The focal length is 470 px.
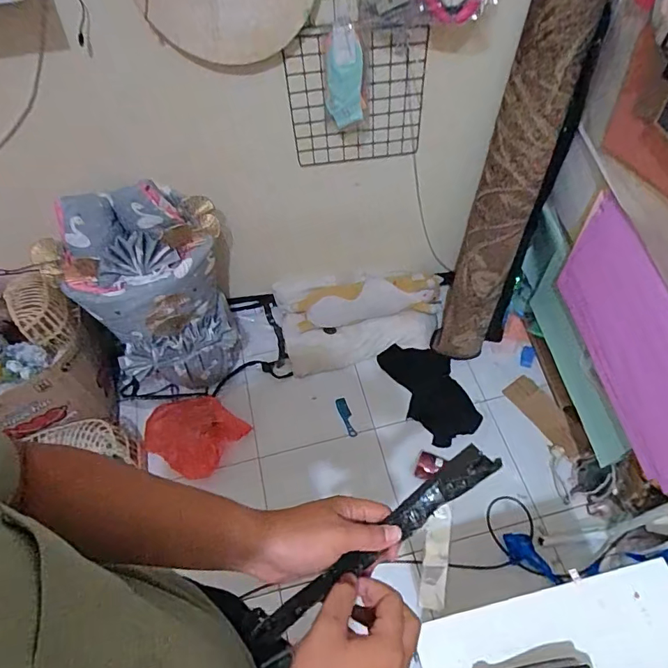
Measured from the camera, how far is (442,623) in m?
0.695

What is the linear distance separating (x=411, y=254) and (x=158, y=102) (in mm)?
929

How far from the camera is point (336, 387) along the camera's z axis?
1664 mm

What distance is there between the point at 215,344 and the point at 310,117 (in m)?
0.698

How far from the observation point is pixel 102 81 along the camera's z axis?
3.568 ft

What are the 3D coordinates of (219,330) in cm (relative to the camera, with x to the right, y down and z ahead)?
(-34.2, -1.2, 142.1)

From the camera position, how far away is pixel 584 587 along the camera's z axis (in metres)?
0.700

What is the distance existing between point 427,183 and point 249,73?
0.617 m

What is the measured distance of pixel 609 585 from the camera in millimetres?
698

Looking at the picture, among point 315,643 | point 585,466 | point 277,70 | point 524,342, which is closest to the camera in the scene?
point 315,643

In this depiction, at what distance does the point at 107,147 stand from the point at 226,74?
15.89 inches

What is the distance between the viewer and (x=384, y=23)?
3.369ft

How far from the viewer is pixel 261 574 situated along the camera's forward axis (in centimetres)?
42.9

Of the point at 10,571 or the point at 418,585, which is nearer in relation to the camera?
the point at 10,571

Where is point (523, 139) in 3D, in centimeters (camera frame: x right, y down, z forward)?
(47.3, -48.5, 118.2)

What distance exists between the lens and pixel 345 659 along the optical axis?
37.1cm

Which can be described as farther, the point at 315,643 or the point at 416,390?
the point at 416,390

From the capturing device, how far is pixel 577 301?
1255 mm

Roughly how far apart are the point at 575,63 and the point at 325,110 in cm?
58.2

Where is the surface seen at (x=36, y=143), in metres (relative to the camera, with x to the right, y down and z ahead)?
(-0.766, -0.491, 1.219)

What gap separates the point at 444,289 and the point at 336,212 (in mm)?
546

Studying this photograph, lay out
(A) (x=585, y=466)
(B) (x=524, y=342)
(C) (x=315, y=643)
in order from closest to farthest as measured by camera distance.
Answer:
(C) (x=315, y=643) < (A) (x=585, y=466) < (B) (x=524, y=342)

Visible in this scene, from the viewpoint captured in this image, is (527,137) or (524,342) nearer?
(527,137)
